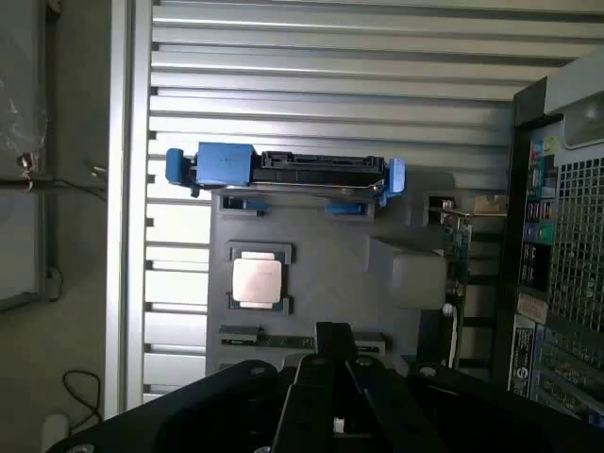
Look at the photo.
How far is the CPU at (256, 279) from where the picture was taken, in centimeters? About 32.2 cm from the camera.
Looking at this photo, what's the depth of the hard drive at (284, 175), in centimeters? That's 18.4 cm.
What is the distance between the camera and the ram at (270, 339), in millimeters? Its depth is about 336 mm.
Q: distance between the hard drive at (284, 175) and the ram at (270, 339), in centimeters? approx 19.8 cm
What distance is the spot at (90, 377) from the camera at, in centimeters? 123.2 cm, roughly.
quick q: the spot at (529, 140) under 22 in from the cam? yes
